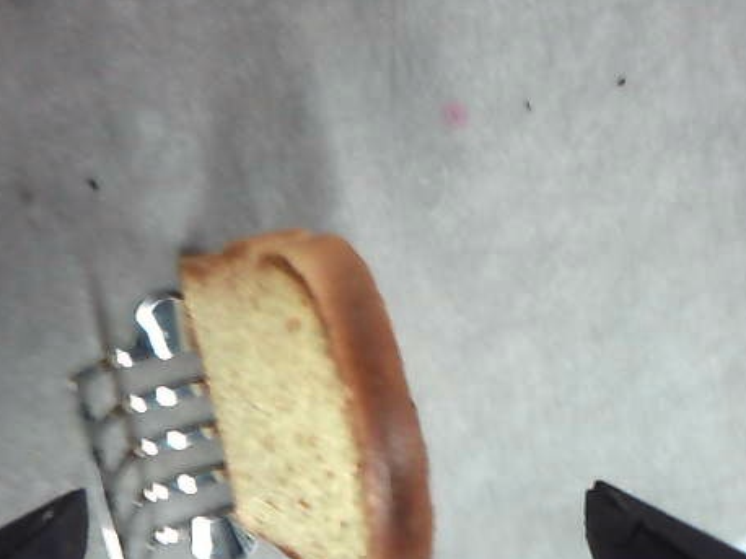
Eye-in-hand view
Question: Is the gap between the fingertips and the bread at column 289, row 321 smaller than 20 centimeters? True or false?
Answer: True.

